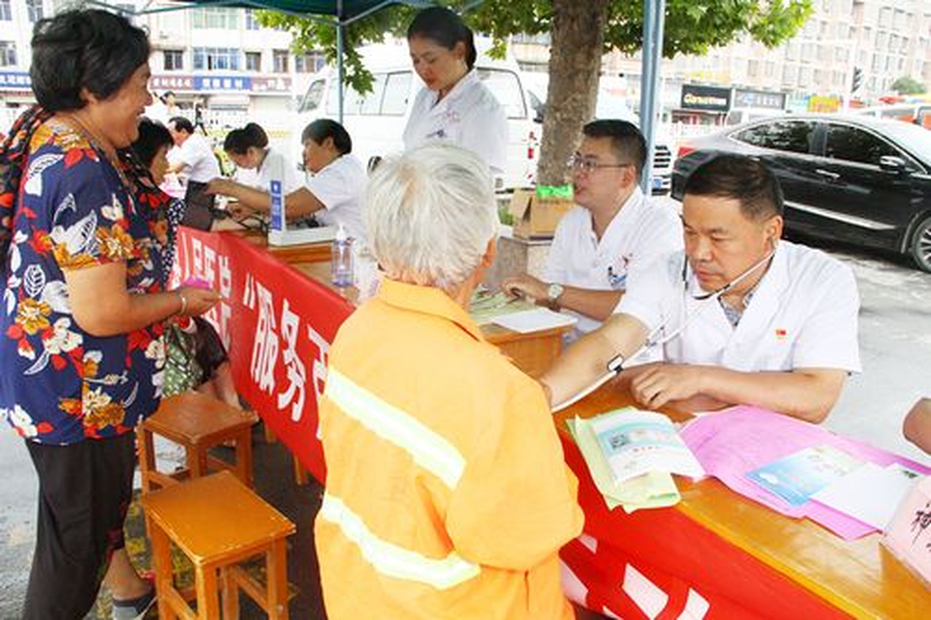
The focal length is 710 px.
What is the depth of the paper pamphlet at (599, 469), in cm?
119.8
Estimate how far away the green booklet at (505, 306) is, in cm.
219.7
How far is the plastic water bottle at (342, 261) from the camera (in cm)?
260.9
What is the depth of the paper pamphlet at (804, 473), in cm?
126.7
